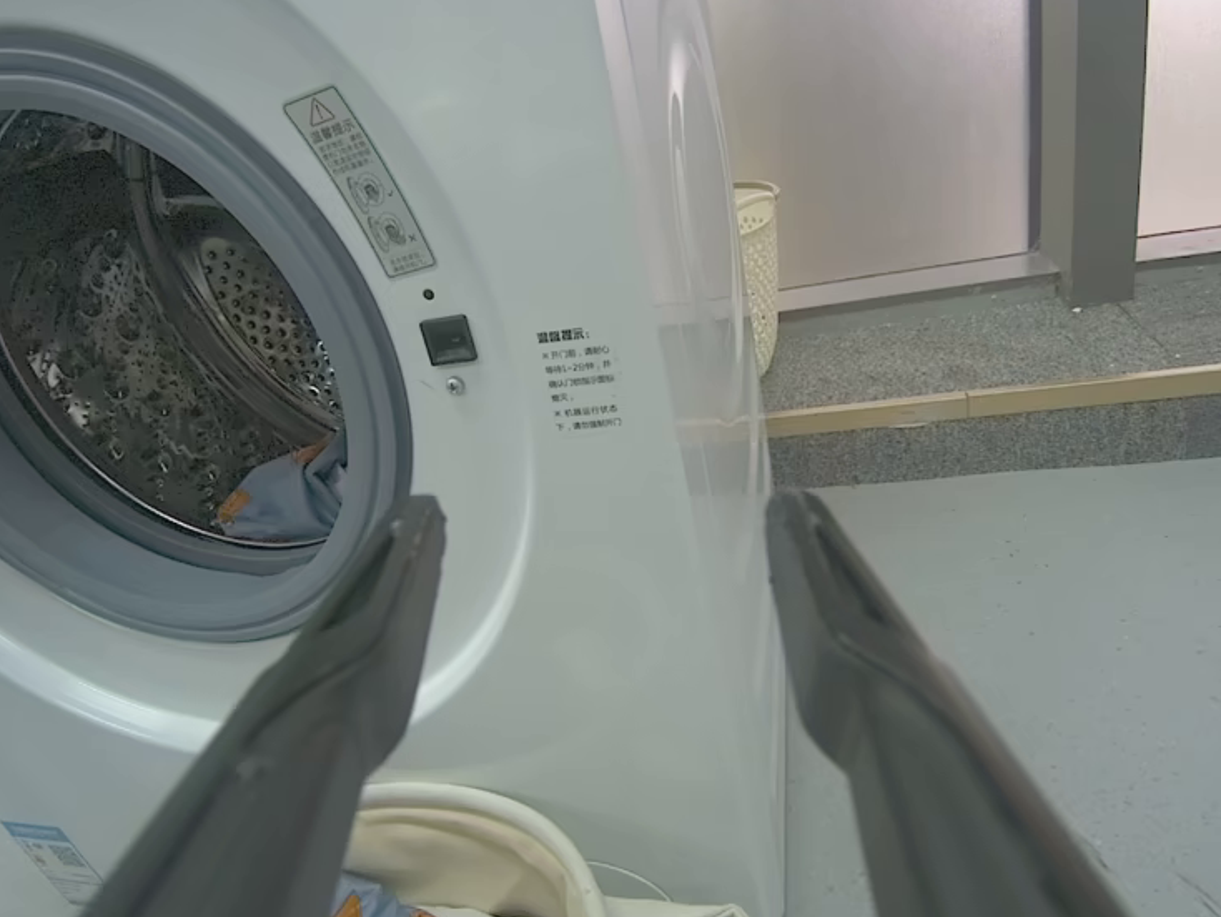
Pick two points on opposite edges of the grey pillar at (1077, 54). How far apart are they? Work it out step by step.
Actual span: about 14.5 cm
Endpoints: (1032, 54), (1145, 54)
Span in pixels = 1145 - 1032 = 113 px
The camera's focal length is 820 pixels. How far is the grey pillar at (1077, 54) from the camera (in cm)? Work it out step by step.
Depth = focal length * actual span / span in pixels = 820 * 14.5 / 113 = 105.2 cm
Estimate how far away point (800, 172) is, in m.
1.235
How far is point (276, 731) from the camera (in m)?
0.073
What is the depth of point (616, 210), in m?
0.311
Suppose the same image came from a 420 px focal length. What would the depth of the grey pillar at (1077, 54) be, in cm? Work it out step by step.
Depth = focal length * actual span / span in pixels = 420 * 14.5 / 113 = 53.9 cm
